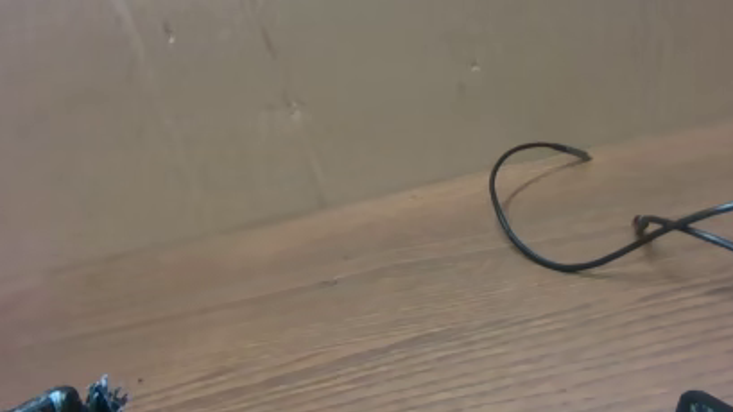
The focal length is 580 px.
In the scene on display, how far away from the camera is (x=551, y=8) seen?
21.42 inches

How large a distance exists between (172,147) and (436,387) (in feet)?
1.420

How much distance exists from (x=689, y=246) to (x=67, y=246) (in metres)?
0.684

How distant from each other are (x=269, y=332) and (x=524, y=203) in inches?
9.88

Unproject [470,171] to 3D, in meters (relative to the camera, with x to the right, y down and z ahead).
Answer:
(0.113, -0.038, 0.624)

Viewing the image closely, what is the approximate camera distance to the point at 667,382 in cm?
30.5

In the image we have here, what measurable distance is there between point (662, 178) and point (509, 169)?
0.508 ft

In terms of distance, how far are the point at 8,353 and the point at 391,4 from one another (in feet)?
1.664

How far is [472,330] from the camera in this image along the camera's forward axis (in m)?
0.393

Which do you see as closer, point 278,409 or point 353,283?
point 278,409

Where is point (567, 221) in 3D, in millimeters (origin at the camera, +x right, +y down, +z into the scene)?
(168, 13, 479)

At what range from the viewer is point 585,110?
22.87 inches

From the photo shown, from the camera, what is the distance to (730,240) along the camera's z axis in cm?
38.9

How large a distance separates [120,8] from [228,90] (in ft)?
0.431

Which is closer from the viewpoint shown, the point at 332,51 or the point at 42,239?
the point at 332,51

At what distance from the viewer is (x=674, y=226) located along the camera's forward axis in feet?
1.352

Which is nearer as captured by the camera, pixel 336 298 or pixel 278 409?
pixel 278 409

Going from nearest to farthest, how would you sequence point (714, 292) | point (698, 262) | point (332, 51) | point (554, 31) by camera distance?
1. point (714, 292)
2. point (698, 262)
3. point (554, 31)
4. point (332, 51)

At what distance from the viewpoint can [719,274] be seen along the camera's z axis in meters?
0.364

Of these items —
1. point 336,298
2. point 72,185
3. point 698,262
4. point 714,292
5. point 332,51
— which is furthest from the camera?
point 72,185

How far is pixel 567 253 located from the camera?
438mm

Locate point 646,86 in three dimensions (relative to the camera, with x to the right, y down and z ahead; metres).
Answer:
(0.278, -0.118, 0.563)

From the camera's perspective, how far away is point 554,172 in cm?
56.4
